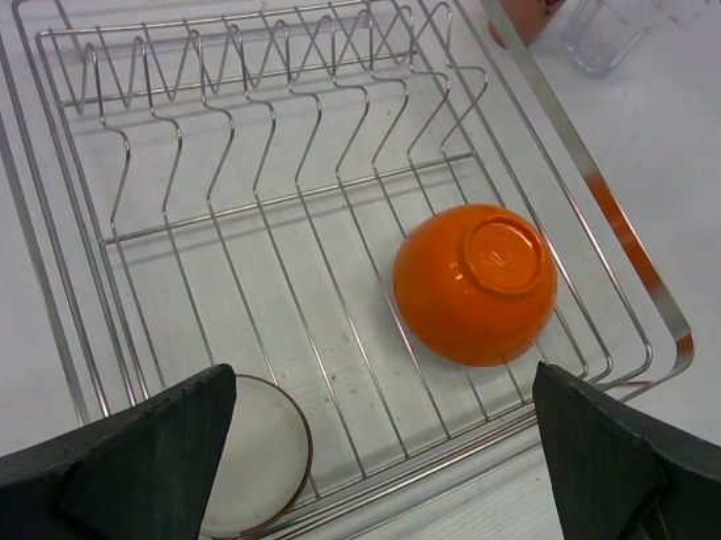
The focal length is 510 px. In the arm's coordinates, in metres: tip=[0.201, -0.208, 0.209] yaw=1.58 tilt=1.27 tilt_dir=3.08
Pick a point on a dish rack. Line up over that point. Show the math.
Dish rack: at (249, 154)
Where the gripper would land: (318, 479)
Offset right in the picture ~ -0.070 m
Offset up in the picture ~ 0.234 m
Picture right, in the arm's axes = (cos(yaw), sin(yaw)) = (cos(1.58), sin(1.58)) = (-0.009, 1.000)
Picture up, in the arm's axes = (-sin(yaw), cos(yaw)) = (-1.000, -0.009)
Move = offset right * picture right + offset up * picture up = -0.070 * (-0.009, 1.000) + 0.234 * (-1.000, -0.009) = (-0.233, -0.072) m
Goal = tip + move = (0.201, -0.208) + (-0.233, -0.072) = (-0.032, -0.280) m
Distance to move = sqrt((-0.233)**2 + (-0.072)**2) = 0.244 m
Lined up to begin with (within 0.02 m)? 0.244 >= 0.02, so no
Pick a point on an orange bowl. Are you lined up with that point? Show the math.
Orange bowl: at (473, 269)
Where the gripper would land: (318, 479)
Offset right in the picture ~ 0.076 m
Offset up in the picture ~ 0.113 m
Picture right, in the arm's axes = (cos(yaw), sin(yaw)) = (cos(1.58), sin(1.58)) = (-0.009, 1.000)
Picture up, in the arm's axes = (-sin(yaw), cos(yaw)) = (-1.000, -0.009)
Move = offset right * picture right + offset up * picture up = 0.076 * (-0.009, 1.000) + 0.113 * (-1.000, -0.009) = (-0.114, 0.075) m
Goal = tip + move = (0.201, -0.208) + (-0.114, 0.075) = (0.087, -0.133) m
Distance to move = sqrt((-0.114)**2 + 0.075**2) = 0.136 m
Lined up (within 0.02 m)? 0.136 >= 0.02, so no
